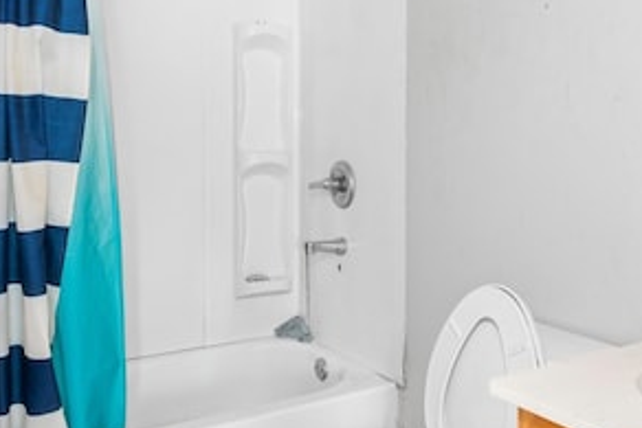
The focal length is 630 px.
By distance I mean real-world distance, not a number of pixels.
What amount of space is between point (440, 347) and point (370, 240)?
0.69 meters

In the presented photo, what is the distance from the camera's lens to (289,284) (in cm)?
262

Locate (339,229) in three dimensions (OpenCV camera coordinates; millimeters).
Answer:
(77, 48, 2320)

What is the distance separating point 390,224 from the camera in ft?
6.70

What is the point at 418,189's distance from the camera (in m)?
1.91

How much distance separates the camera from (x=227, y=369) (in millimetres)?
2493

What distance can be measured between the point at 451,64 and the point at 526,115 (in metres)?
0.32

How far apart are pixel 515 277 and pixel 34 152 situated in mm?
1321

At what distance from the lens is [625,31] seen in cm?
125

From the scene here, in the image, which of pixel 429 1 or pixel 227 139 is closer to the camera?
pixel 429 1

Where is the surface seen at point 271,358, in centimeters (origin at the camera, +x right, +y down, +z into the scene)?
(-18, 55, 253)

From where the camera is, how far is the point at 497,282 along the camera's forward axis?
5.37 feet

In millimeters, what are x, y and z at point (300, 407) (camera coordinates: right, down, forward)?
(-51, 554, 1911)

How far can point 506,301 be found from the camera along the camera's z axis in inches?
54.0

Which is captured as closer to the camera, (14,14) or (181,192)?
(14,14)

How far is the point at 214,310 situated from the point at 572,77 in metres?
1.64

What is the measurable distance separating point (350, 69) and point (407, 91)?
0.36m

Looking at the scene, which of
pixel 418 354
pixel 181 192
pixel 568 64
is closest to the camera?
pixel 568 64

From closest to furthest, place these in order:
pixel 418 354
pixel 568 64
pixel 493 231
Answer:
1. pixel 568 64
2. pixel 493 231
3. pixel 418 354

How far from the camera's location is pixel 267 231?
257 cm

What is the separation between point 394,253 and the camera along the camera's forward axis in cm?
203

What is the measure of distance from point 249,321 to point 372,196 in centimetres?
79

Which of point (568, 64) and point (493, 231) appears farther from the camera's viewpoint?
point (493, 231)
